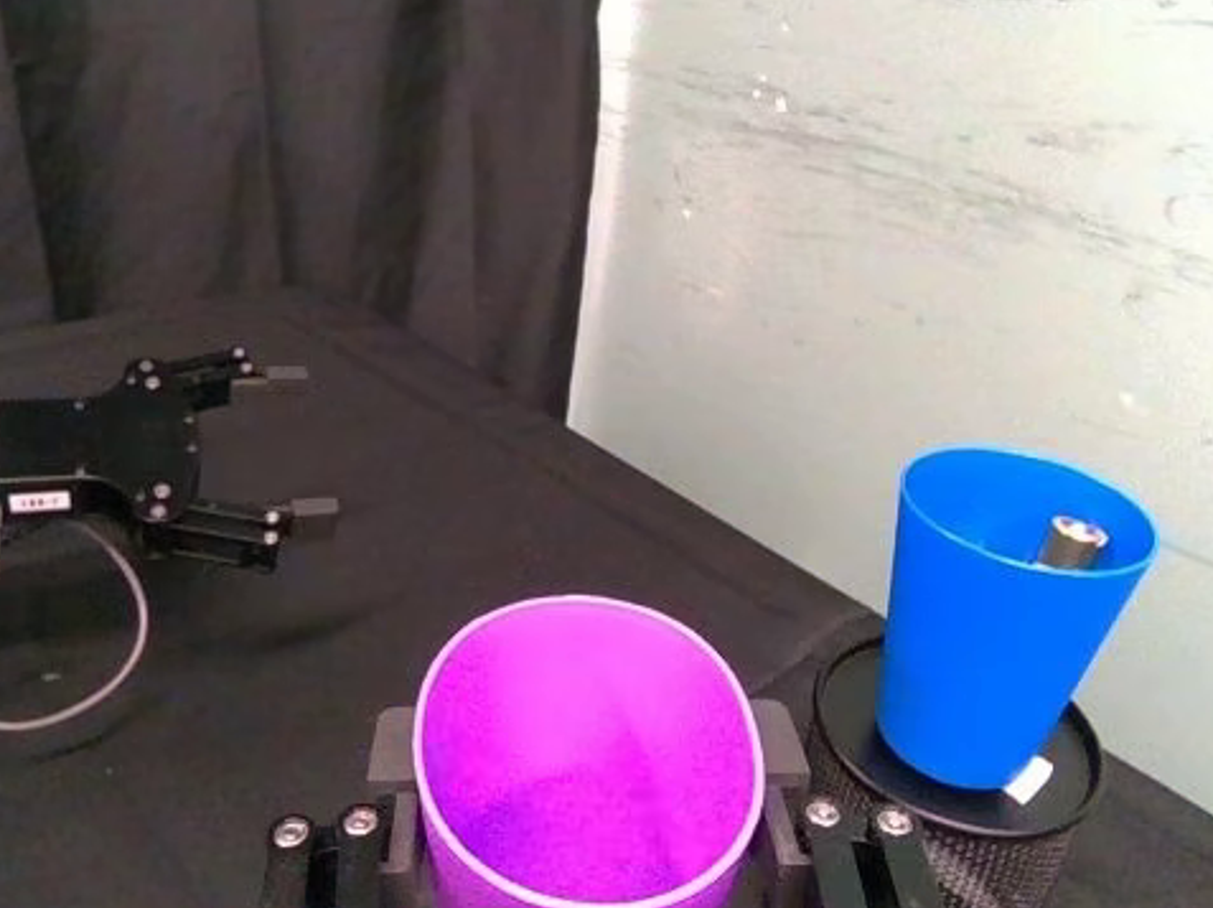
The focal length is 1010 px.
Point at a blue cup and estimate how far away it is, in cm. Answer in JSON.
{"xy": [998, 634], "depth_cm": 24.8}
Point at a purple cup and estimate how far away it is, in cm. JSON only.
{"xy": [586, 733], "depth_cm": 17.1}
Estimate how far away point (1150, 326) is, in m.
0.648
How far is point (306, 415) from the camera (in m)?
0.683
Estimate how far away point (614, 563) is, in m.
0.548
